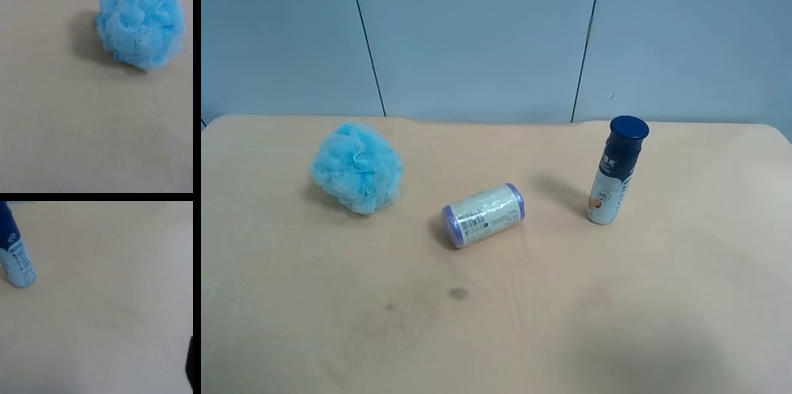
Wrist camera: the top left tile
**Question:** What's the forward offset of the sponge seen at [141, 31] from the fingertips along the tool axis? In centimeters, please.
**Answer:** 31 centimeters.

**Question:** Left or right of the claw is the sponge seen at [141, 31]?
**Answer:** Right.

